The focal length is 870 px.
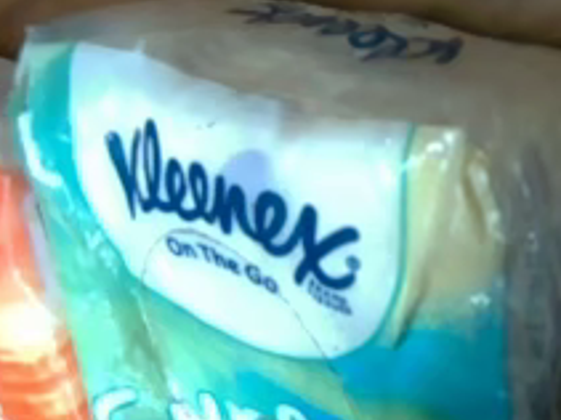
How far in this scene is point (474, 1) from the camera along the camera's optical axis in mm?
81

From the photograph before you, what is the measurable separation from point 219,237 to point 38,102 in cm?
2.3

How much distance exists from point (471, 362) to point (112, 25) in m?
0.047

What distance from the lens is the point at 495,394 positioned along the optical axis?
70 millimetres

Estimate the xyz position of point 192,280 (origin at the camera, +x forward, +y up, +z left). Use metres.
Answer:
(0.081, -0.006, 0.007)

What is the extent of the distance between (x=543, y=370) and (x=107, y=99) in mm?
45

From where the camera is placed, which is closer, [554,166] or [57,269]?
[554,166]

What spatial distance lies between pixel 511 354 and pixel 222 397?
2.9 centimetres

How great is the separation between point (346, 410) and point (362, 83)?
0.028 meters

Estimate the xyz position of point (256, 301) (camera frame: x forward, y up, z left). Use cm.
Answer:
(7.7, -0.8, 0.2)

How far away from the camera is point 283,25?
8.4 centimetres

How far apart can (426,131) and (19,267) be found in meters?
0.053

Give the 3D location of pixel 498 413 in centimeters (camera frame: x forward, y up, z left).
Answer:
(7.0, -1.7, -1.8)

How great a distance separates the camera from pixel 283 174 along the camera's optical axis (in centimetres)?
7.1

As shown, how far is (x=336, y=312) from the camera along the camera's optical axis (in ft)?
0.237

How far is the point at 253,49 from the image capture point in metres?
0.079

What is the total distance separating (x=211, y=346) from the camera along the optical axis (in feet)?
0.271

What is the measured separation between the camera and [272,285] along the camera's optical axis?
7.5 cm

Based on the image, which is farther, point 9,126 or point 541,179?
point 9,126

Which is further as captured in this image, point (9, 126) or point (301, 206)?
point (9, 126)

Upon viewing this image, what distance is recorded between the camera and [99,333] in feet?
0.309
